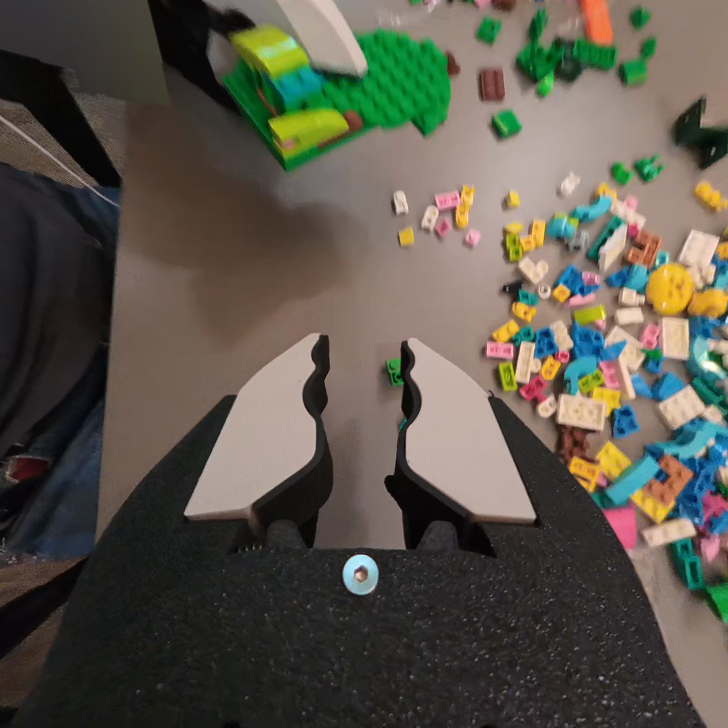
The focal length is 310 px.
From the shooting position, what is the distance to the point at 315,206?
0.202 meters

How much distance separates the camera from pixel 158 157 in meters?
0.204

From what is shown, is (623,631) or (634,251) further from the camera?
(634,251)

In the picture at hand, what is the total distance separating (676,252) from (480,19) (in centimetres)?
22.4

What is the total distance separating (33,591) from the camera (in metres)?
0.331

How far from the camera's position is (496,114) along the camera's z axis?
0.218m

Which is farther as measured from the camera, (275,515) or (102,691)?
(275,515)

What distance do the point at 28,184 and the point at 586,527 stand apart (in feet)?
1.531

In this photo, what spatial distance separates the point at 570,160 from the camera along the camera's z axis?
21.4 cm

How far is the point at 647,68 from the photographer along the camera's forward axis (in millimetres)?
228

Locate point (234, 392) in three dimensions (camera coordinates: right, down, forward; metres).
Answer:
(-0.076, 0.017, 0.180)

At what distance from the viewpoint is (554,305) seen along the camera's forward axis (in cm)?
19.5

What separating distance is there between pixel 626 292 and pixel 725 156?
139 mm

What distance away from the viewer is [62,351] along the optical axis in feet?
0.809

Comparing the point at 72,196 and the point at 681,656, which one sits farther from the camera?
the point at 72,196

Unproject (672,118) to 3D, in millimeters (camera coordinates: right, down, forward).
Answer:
(224, -178, 221)

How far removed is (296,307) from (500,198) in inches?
6.15

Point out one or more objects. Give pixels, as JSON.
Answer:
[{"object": "small green brick", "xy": [393, 369]}]
